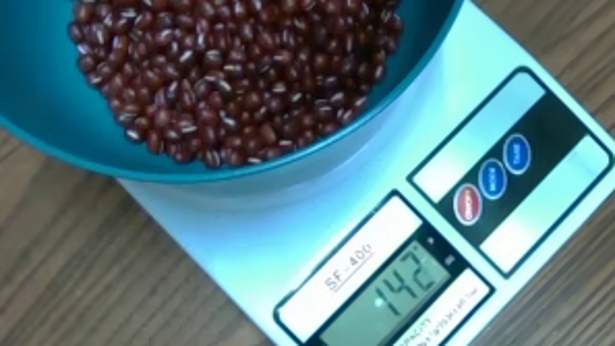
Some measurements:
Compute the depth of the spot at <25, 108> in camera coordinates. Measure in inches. roughly 8.4 inches
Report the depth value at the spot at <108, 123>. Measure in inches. roughly 9.8 inches
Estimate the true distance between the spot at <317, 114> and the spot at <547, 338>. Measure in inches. roughly 5.1 inches
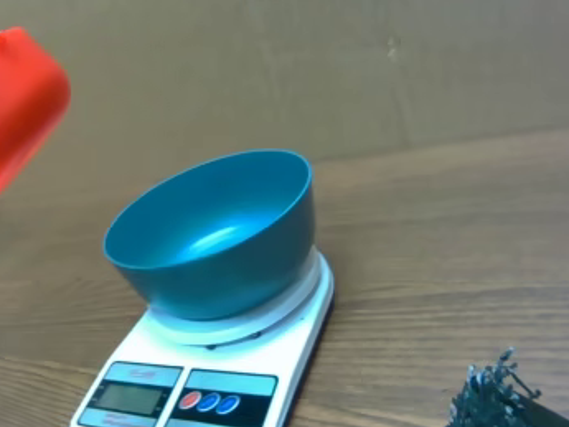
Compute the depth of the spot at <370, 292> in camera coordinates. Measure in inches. roughly 16.7 inches
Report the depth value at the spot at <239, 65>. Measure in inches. roughly 25.8 inches
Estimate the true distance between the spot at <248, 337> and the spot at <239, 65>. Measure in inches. roughly 15.4 inches
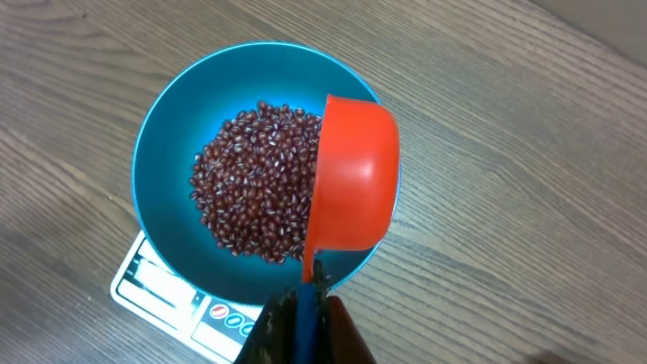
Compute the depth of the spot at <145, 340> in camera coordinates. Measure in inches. roughly 12.1 inches
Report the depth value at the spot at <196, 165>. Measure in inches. roughly 11.0 inches
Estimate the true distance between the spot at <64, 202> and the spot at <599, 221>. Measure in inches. roughly 19.0 inches
